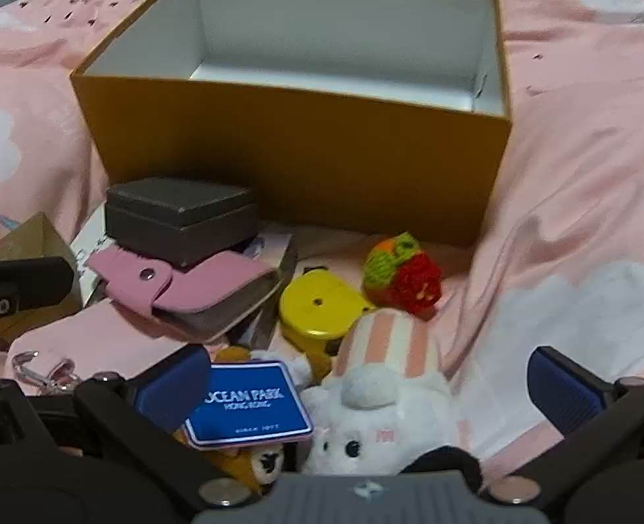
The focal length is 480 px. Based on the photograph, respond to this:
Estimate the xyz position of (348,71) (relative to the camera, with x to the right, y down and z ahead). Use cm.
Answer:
(2.5, -19.2, 47.3)

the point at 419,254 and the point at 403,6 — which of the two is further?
the point at 403,6

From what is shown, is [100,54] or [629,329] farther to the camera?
[100,54]

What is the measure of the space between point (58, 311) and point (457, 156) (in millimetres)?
255

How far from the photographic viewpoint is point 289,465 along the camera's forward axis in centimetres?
20.8

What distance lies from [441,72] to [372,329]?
1.048 ft

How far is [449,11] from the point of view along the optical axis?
400mm

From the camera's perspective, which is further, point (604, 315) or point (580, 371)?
point (604, 315)

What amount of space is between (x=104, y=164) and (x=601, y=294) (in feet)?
1.152

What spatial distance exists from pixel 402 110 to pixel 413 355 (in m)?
0.133

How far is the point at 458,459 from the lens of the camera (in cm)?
18.0

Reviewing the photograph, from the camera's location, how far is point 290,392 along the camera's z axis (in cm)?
21.3

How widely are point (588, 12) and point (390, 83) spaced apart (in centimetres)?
35.1

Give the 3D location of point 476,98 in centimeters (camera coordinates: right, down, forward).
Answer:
(13.2, -14.1, 39.5)

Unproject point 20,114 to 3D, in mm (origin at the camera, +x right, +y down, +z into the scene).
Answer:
(-247, -113, 332)

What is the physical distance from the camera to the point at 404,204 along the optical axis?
32.1cm

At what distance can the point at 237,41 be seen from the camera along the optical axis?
476 mm

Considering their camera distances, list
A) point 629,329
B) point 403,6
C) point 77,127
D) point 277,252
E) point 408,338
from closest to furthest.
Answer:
point 629,329 → point 408,338 → point 277,252 → point 77,127 → point 403,6

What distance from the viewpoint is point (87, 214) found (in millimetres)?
358

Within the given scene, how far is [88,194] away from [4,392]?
32.5 cm

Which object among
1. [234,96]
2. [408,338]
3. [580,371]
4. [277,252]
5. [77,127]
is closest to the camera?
[580,371]

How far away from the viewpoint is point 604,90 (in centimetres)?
32.1

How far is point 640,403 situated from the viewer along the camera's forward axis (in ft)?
0.244
